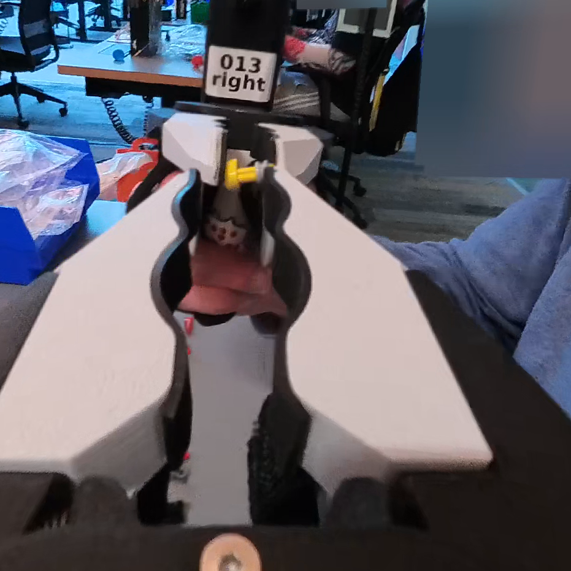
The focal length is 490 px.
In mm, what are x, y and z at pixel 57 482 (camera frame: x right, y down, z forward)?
(-29, 24, 62)

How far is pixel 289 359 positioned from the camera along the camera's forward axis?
0.08 m

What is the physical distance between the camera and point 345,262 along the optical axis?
0.323ft

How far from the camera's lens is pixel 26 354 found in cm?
7.5

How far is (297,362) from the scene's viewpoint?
0.257 ft

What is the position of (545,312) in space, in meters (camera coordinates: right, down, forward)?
(0.168, 0.014, 0.353)

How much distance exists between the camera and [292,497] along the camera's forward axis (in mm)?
329

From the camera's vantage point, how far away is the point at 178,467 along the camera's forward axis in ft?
1.19

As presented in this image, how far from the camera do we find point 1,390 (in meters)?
0.07

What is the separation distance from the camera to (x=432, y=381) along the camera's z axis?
0.08m

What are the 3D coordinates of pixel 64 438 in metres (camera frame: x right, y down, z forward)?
(-0.030, 0.020, 0.065)

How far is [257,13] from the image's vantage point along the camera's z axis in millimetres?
253
